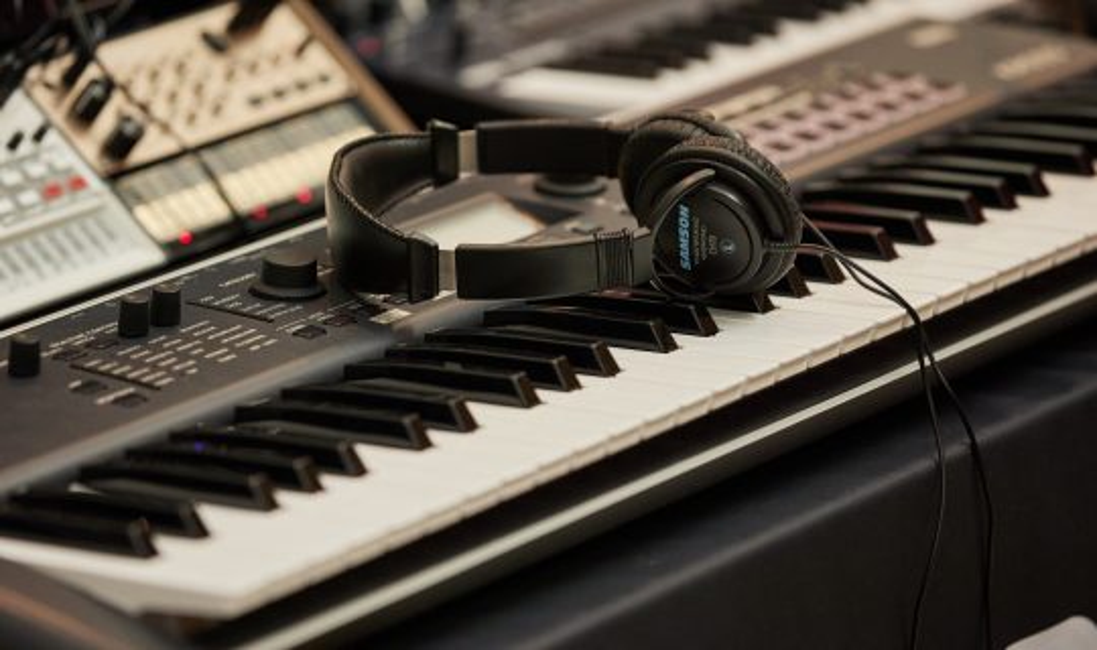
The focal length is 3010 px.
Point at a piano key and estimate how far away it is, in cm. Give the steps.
Pixel: (116, 508)
Opposite edges: (11, 496), (202, 523)
Size in pixels = √((202 - 11)² + (523 - 496)²) = 193 px
True size ≈ 7.0 cm
Depth = focal length · true size / size in pixels = 3010 · 7.0 / 193 = 109.2 cm
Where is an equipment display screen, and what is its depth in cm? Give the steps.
Pixel: (478, 222)
Opposite edges: (407, 226), (543, 222)
Size in pixels = √((543 - 407)² + (226 - 222)²) = 136 px
True size ≈ 6.2 cm
Depth = focal length · true size / size in pixels = 3010 · 6.2 / 136 = 137.2 cm
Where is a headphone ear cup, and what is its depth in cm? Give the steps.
Pixel: (732, 177)
Opposite edges: (665, 153), (797, 242)
Size in pixels = √((797 - 665)² + (242 - 153)²) = 159 px
True size ≈ 6.6 cm
Depth = focal length · true size / size in pixels = 3010 · 6.6 / 159 = 124.9 cm
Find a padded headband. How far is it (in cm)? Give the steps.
Pixel: (474, 263)
Opposite edges: (328, 210), (649, 234)
Size in pixels = √((649 - 328)² + (234 - 210)²) = 322 px
True size ≈ 13.4 cm
Depth = focal length · true size / size in pixels = 3010 · 13.4 / 322 = 125.3 cm
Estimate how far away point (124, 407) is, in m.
1.18
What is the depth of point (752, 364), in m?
1.20
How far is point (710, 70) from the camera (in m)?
1.63
